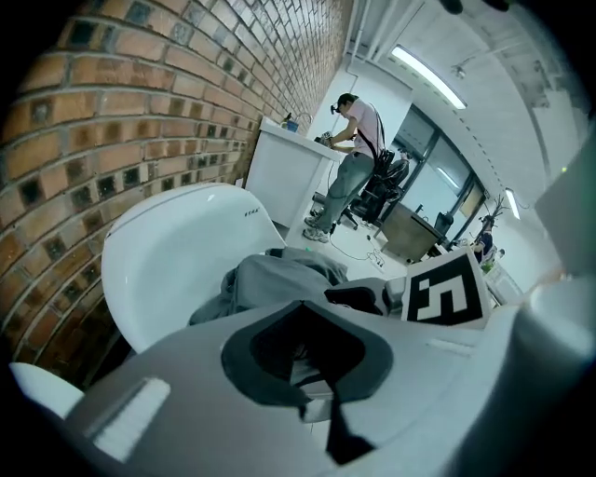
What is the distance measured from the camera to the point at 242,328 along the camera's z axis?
2.43 inches

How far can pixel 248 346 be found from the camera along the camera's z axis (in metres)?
0.050

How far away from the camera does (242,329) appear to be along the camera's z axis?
61 millimetres

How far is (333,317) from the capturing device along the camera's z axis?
75mm

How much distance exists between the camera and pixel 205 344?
0.150 feet

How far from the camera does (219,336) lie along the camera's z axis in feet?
0.173

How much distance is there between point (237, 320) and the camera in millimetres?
67

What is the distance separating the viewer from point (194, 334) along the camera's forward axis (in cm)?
5.0
